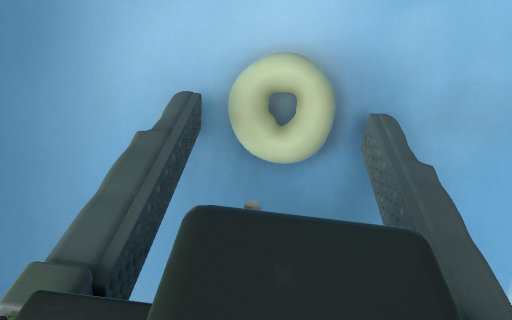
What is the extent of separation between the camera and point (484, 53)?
0.168 m

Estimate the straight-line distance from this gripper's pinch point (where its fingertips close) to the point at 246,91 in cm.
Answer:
2.0

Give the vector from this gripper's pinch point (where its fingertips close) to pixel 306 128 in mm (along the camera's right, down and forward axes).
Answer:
(10, 3, 1)

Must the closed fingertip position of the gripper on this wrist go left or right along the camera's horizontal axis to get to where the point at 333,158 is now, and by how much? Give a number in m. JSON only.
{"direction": "right", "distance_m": 0.025}

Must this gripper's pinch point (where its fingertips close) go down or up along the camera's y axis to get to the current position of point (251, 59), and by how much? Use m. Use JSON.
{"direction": "up", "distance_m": 0.029}

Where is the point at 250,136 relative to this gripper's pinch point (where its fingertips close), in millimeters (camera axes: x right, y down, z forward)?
(-14, 6, 4)

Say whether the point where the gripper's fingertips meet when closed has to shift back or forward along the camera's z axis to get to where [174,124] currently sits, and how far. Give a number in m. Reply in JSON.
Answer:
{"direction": "back", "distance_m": 0.031}

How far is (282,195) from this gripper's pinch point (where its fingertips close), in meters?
0.042

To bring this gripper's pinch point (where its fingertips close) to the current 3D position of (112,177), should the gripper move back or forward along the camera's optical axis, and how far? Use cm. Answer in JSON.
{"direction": "back", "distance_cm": 6.0}

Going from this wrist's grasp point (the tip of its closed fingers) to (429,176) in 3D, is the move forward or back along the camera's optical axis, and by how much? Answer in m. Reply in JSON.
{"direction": "back", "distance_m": 0.044}

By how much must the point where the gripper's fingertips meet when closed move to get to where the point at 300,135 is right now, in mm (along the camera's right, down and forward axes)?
(7, 6, 1)

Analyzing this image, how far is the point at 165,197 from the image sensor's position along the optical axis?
11.8cm

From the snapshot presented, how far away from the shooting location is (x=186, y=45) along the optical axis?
0.180 meters

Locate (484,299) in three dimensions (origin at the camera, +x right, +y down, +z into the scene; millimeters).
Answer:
(47, 29, 83)

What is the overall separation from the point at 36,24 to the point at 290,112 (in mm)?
116

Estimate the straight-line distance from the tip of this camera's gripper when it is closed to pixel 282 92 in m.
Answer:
0.021

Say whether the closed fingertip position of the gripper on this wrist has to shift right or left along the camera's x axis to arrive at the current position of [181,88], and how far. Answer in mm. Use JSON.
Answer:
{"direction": "left", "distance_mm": 45}

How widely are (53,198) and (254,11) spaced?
12.8 centimetres

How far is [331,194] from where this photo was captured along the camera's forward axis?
19.2 centimetres

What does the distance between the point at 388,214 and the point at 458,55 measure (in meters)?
0.091
